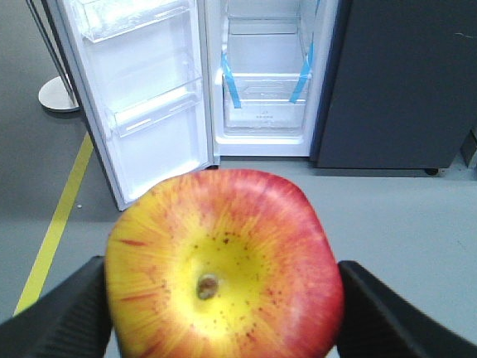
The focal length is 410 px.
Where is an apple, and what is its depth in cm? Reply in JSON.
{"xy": [224, 282], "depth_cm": 10.5}
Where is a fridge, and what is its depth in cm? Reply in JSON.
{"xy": [184, 83], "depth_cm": 118.0}
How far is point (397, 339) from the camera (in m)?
0.080
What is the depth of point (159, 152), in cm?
131.2
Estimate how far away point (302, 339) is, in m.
0.099
